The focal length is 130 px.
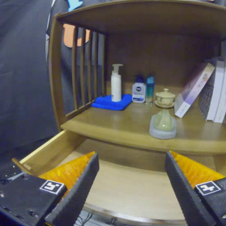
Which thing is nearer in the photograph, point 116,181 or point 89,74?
point 116,181

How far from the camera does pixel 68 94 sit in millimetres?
1143

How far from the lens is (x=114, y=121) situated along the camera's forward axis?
43.6 cm

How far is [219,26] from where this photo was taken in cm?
20.3

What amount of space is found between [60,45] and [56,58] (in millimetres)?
48

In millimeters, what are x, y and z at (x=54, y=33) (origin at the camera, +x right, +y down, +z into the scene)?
(-183, -249, 288)

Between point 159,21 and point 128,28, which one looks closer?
point 159,21

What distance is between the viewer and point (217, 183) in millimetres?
56

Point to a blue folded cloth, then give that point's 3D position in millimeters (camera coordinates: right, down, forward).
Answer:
[111,102], at (-5, -46, 535)

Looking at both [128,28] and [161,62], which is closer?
[128,28]

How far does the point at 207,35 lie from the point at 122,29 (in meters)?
0.348

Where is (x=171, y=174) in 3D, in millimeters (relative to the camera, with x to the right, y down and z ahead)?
(54, 72, 109)

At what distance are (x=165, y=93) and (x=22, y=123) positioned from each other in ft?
3.797

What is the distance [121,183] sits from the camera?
0.309m

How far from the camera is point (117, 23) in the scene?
1.168 ft

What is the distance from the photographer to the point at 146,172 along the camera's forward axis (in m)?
0.339

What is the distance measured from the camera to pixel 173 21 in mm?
271

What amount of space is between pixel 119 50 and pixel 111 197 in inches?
25.71
